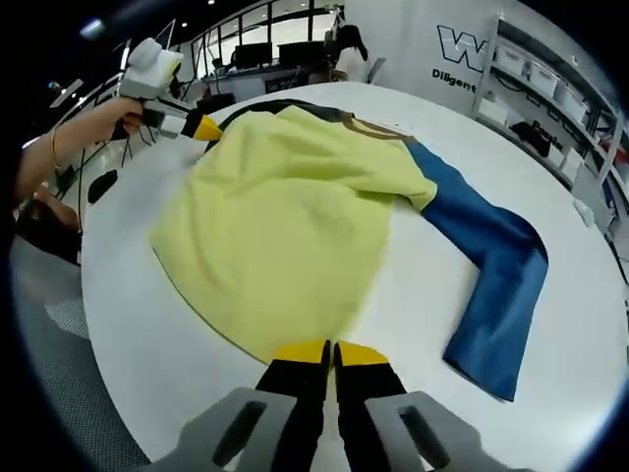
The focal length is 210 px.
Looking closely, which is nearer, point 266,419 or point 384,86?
point 266,419

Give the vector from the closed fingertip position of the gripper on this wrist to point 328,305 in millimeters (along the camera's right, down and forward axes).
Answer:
(-9, -17, 2)

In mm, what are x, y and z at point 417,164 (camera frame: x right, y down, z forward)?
(122, -109, 242)

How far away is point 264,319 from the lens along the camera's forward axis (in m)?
0.121

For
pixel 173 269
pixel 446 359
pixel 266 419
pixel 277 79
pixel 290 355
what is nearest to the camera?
pixel 266 419

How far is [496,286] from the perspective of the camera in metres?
0.127

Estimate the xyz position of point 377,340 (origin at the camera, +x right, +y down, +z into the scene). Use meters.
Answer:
(0.033, 0.059, 0.118)

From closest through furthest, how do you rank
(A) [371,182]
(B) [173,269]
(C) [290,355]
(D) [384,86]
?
(C) [290,355]
(B) [173,269]
(A) [371,182]
(D) [384,86]

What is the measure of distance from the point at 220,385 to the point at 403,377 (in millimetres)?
113

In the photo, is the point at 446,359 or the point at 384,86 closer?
the point at 446,359

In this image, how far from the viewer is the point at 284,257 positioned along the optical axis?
0.146 m

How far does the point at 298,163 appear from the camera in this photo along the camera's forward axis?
7.64 inches

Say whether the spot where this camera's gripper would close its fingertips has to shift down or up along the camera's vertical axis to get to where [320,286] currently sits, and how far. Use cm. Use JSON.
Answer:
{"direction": "up", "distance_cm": 2.8}

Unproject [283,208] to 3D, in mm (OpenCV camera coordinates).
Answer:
(-35, -31, 171)

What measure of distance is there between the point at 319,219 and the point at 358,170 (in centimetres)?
6.5

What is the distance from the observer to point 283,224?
16.2 centimetres

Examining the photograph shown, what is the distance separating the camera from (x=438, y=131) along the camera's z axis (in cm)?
37.6

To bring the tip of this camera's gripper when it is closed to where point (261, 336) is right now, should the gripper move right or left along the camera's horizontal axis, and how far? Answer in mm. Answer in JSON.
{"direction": "left", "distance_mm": 51}

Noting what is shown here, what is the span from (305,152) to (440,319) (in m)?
0.200

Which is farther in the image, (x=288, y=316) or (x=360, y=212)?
(x=360, y=212)

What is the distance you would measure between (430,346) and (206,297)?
0.158m

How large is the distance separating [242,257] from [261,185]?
0.080 m

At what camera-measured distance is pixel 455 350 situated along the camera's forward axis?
10.7 cm

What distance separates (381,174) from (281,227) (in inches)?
4.20

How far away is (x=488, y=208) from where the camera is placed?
18.8 centimetres

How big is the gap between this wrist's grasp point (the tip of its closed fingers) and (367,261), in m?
0.053

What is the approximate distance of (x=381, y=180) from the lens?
0.184 meters
